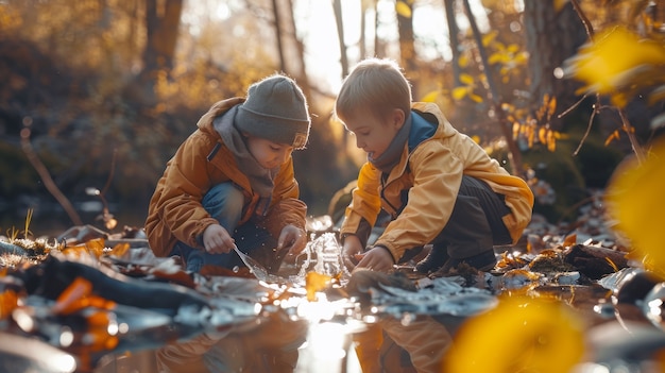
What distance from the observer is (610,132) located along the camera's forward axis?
7.21 meters

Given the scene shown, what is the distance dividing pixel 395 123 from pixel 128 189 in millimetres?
10409

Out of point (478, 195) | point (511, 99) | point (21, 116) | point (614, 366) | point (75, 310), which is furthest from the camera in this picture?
point (21, 116)

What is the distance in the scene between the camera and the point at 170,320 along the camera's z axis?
208cm

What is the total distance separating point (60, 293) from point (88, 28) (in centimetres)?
1511

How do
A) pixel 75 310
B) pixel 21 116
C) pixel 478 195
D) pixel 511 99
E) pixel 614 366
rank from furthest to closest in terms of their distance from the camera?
pixel 21 116 → pixel 511 99 → pixel 478 195 → pixel 75 310 → pixel 614 366

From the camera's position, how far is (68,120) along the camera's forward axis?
1442 cm

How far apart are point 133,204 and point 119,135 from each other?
5.99 ft

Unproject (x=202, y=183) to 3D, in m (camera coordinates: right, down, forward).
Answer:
(-0.62, -0.02, 3.41)

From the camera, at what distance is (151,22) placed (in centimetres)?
1616

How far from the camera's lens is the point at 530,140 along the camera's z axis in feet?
16.1

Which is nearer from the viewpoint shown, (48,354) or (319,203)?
(48,354)

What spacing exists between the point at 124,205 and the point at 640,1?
11.5 m

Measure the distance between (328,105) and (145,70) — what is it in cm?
442

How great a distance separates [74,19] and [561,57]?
1255 centimetres

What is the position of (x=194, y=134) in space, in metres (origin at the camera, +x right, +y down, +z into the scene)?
(-0.66, -0.25, 3.42)

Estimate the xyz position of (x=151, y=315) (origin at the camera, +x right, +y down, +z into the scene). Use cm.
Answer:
(-53, 37, 207)

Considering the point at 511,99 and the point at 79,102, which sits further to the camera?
the point at 79,102

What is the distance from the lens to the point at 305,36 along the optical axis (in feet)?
45.4

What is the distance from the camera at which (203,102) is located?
15188 millimetres

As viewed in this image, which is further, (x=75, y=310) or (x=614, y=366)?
(x=75, y=310)

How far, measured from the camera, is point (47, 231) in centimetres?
693

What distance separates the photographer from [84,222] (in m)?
8.08
